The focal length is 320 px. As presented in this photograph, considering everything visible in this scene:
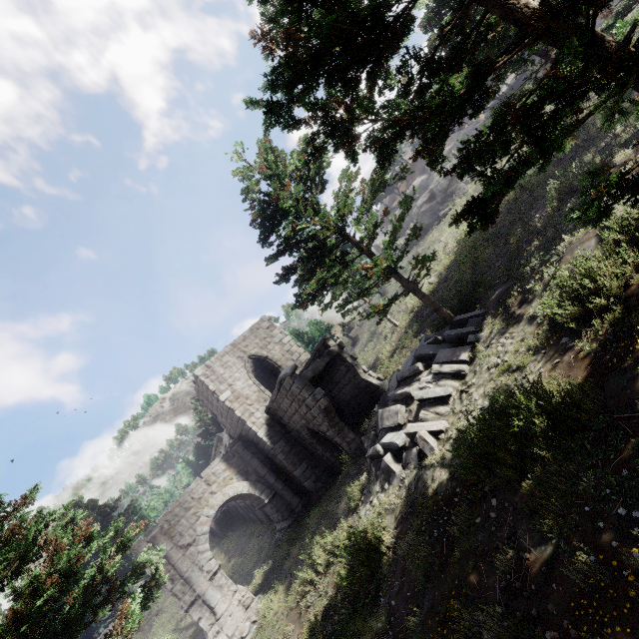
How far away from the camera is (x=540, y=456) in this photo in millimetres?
4941

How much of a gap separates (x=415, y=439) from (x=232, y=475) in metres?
13.8

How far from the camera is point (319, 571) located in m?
11.0

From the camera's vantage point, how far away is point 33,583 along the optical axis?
4.36 m

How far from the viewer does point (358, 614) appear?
7031mm

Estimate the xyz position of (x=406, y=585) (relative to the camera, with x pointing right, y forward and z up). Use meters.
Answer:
(1.66, 6.05, -5.04)

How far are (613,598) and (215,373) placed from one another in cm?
1802

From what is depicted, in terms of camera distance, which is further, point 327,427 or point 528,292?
point 327,427

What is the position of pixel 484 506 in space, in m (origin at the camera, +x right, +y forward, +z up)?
(2.81, 5.43, -3.18)

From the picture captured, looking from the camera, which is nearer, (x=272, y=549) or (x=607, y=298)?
(x=607, y=298)

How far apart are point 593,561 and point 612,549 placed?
0.26 meters

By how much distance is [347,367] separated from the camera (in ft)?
53.9

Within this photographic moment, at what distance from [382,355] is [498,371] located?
1286 centimetres

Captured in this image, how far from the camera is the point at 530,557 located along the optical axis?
4141mm

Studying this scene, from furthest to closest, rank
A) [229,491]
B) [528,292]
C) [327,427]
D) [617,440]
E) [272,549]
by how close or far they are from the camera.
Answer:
[272,549] → [229,491] → [327,427] → [528,292] → [617,440]

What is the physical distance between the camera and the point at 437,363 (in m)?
10.2

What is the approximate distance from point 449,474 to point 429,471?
883mm

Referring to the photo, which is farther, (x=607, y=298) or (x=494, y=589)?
(x=607, y=298)

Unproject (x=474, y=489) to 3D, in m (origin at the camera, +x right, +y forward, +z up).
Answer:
(2.88, 5.92, -3.16)

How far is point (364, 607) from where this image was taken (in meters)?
7.38

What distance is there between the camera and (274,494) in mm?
18391

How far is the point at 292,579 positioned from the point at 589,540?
12.9 metres

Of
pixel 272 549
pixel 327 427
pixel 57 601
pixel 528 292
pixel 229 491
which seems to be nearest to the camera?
pixel 57 601
